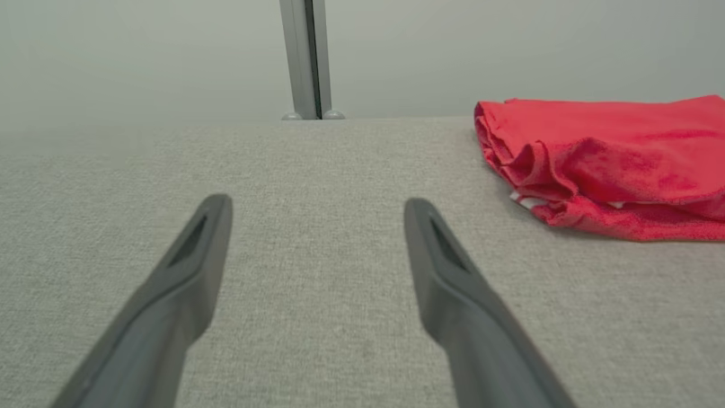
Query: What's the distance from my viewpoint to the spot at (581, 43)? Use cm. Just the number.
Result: 64.0
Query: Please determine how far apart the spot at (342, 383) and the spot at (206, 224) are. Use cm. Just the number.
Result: 12.8
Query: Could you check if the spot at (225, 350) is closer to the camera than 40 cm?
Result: yes
